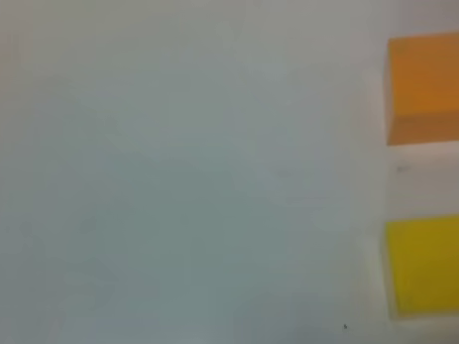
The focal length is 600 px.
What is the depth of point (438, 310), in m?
0.258
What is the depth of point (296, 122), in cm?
33.3
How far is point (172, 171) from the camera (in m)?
0.345
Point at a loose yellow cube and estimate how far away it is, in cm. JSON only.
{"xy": [431, 263], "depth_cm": 26.1}
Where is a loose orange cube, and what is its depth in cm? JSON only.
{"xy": [431, 86], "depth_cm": 28.0}
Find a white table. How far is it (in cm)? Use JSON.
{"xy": [160, 248], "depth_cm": 33.5}
